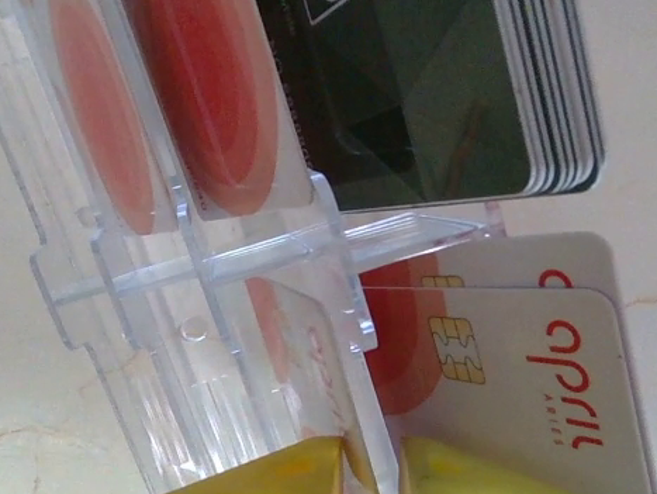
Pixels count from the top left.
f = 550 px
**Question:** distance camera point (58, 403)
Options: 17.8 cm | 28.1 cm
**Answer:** 17.8 cm

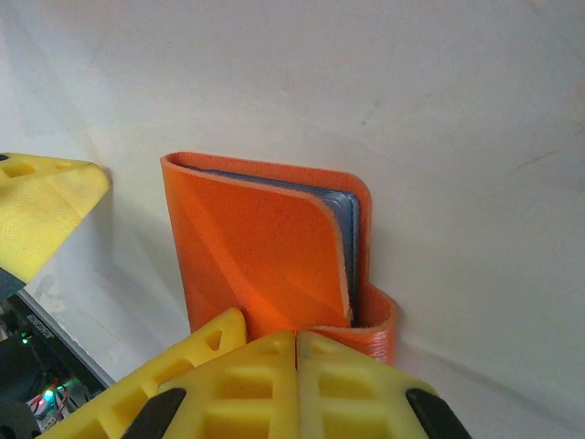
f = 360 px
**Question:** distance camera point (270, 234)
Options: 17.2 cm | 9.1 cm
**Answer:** 9.1 cm

